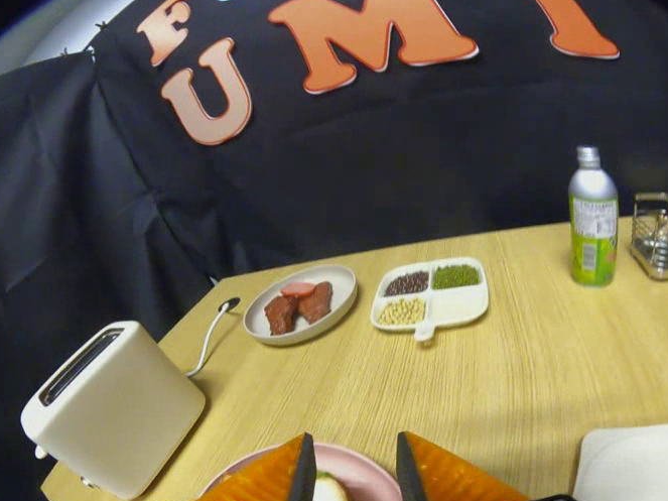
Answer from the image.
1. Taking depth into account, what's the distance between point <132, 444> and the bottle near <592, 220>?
23.4 inches
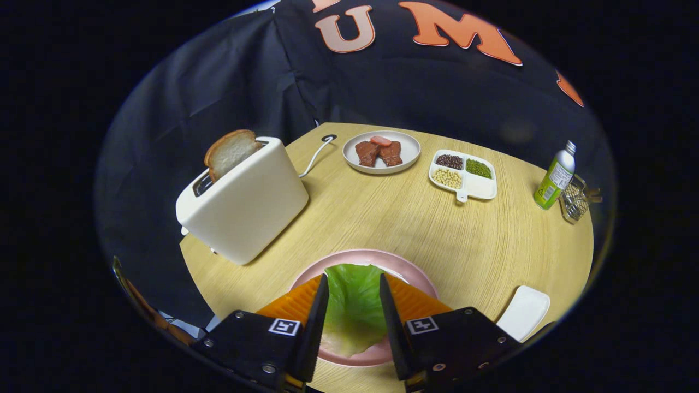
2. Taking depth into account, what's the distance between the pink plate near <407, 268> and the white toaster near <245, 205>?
9.9 inches
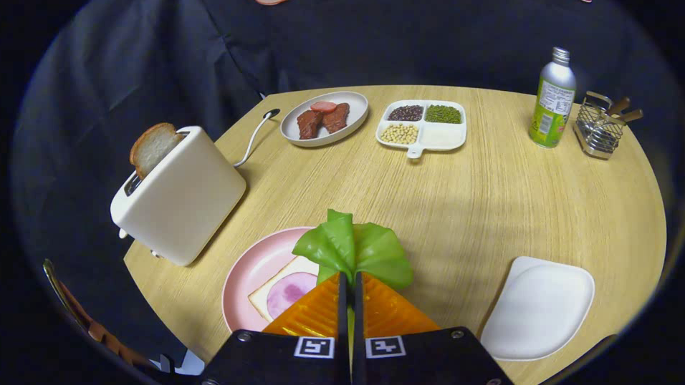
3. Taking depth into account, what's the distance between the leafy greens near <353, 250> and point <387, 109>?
15.8 inches
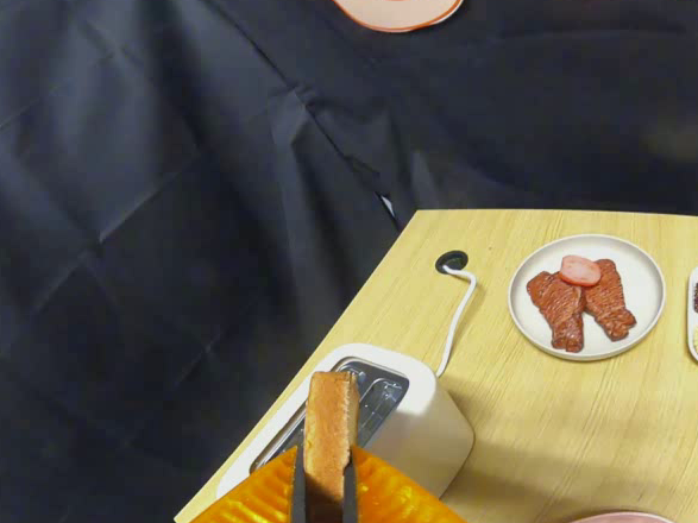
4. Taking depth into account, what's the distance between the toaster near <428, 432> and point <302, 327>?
31.8 inches
